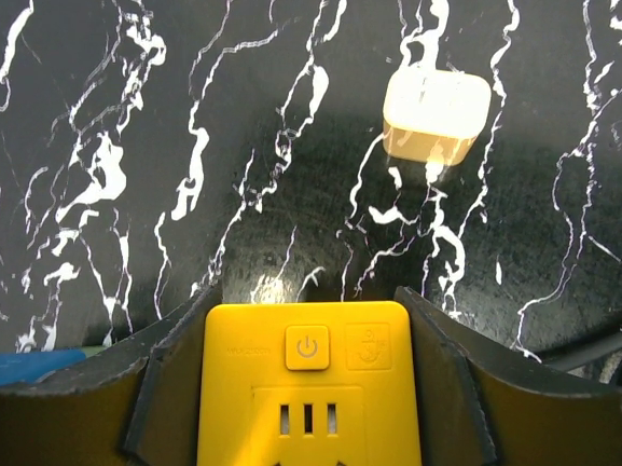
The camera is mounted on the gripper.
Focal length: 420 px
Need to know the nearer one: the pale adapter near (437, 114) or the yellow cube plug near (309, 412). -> The yellow cube plug.
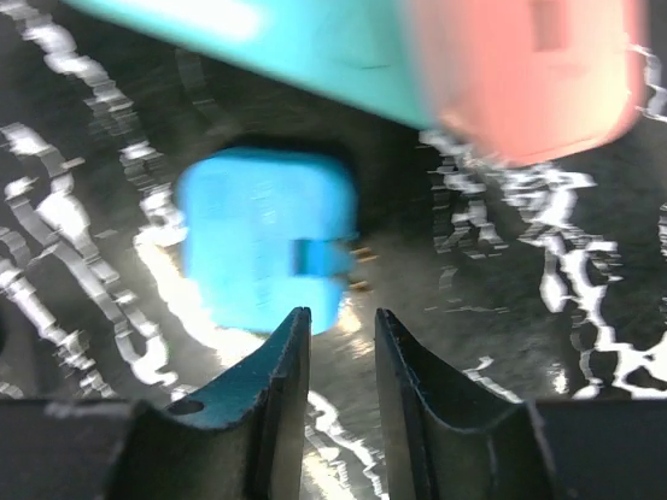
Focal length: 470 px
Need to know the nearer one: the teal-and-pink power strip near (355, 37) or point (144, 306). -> The teal-and-pink power strip near (355, 37).
